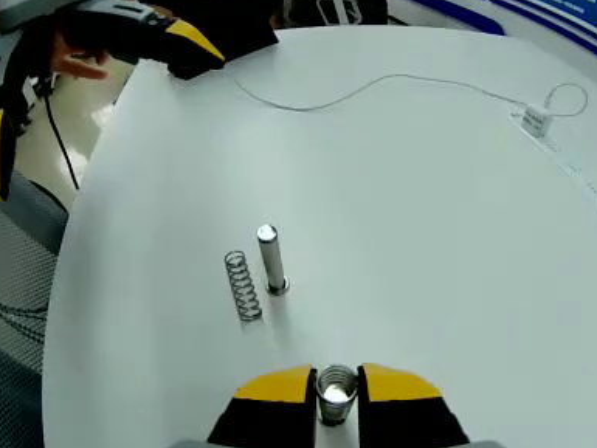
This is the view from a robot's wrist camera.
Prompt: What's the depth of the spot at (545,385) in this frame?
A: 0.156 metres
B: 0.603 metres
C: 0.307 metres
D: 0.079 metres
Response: A

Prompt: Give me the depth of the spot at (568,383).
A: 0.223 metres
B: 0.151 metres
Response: B

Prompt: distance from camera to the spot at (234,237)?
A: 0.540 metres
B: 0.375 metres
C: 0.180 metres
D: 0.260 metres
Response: D

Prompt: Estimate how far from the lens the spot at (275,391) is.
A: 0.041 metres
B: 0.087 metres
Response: B

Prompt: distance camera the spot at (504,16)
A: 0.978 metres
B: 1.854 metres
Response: B

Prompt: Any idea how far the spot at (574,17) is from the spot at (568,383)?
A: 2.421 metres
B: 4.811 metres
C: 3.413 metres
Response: A

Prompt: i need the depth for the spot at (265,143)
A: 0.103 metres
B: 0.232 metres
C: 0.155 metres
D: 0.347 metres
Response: D

